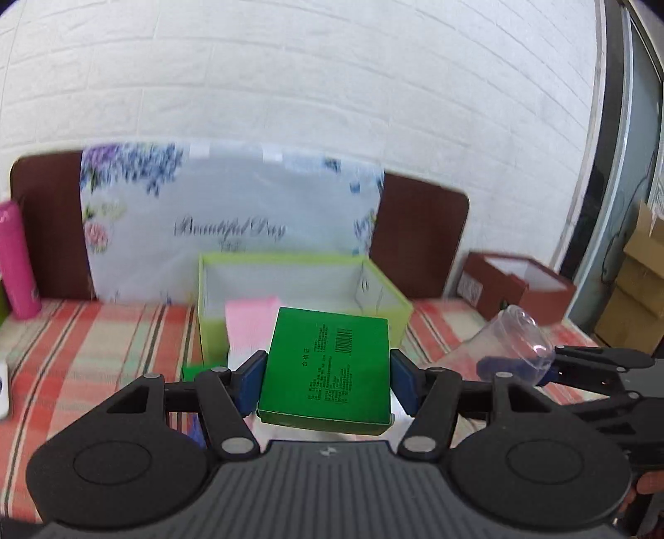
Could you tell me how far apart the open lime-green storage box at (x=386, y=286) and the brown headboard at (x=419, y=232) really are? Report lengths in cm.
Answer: 15.7 cm
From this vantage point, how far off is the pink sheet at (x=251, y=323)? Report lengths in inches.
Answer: 12.4 in
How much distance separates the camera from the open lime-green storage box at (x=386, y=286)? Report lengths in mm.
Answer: 470 mm
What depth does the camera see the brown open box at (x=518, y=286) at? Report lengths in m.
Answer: 0.509 m
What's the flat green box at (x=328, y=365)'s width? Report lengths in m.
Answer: 0.054 m
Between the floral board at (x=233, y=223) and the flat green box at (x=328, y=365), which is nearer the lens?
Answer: The flat green box
